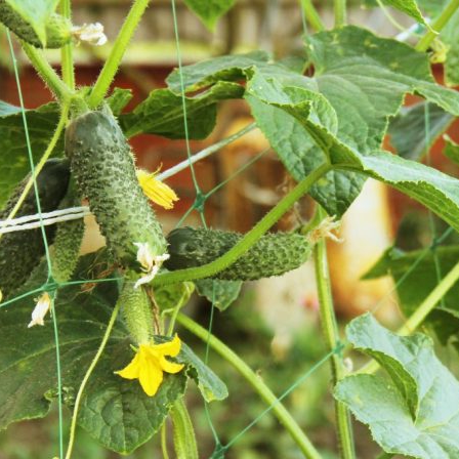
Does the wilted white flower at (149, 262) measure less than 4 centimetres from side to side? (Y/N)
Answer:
Y
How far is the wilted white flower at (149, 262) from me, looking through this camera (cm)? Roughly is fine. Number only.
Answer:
86
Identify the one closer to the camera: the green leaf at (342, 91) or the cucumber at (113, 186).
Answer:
cucumber
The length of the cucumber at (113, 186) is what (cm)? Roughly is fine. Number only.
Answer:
9
